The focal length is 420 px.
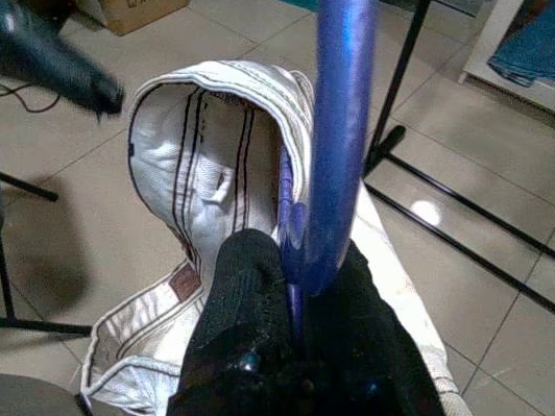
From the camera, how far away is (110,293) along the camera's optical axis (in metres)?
0.906

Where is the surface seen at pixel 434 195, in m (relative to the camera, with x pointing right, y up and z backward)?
(0.396, 0.031, -1.081)

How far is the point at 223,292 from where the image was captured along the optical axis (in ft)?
0.221

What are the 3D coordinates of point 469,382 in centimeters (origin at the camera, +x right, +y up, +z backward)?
(37.5, -34.1, -82.9)

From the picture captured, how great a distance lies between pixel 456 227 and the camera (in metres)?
1.027

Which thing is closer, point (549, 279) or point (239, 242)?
point (239, 242)

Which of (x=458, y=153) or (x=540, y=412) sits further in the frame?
(x=458, y=153)

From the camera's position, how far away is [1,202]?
0.710 m

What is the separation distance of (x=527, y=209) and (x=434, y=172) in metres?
0.236

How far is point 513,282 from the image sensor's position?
0.942m

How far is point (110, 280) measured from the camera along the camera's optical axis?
3.030ft

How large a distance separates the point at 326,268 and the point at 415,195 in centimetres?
107.1

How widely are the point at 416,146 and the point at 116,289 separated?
85.5 cm

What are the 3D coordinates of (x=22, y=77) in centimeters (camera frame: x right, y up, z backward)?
(-7.6, 3.9, -12.2)

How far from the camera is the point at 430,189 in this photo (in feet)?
3.588

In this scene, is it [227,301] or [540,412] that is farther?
[540,412]

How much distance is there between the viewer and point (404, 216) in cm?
104.0

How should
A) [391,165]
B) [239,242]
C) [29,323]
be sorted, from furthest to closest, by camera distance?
[391,165] > [29,323] > [239,242]

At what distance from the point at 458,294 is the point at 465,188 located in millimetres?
305

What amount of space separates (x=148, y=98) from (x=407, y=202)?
1.010 metres

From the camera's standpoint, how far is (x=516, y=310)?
2.999 feet

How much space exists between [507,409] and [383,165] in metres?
0.614

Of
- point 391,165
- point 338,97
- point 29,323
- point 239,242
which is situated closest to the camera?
point 338,97
